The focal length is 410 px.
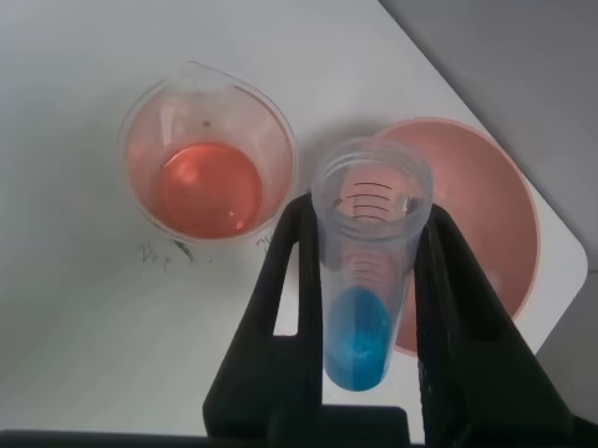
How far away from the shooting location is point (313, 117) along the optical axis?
0.309 meters

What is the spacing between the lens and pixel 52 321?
0.261m

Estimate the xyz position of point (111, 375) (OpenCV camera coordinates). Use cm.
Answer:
(-11.9, 9.6, 26.5)

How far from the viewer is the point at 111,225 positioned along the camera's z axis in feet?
0.895

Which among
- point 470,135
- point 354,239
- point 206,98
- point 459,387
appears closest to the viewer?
point 459,387

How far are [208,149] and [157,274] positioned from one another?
0.092 meters

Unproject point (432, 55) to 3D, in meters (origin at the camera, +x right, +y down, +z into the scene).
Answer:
(0.113, -0.142, 0.332)

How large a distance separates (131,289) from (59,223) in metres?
0.060

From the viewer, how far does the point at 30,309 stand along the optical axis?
259 mm

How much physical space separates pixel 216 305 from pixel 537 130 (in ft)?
0.916

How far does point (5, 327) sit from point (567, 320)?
0.445 metres

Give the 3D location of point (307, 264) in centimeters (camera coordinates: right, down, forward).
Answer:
(0.2, 1.0, 10.1)

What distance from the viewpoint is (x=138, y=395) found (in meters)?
0.268

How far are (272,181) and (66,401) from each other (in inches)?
7.55

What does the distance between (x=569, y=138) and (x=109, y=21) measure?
340 millimetres

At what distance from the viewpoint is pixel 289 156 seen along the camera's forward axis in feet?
0.992

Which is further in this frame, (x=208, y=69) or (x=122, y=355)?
(x=208, y=69)

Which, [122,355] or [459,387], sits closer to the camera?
[459,387]

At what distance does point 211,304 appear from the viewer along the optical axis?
282 millimetres

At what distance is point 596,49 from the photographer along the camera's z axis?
0.757 ft

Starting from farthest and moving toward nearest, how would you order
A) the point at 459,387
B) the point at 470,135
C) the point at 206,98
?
the point at 206,98 → the point at 470,135 → the point at 459,387

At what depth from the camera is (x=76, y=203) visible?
0.269m

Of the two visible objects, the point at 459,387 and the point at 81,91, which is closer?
the point at 459,387
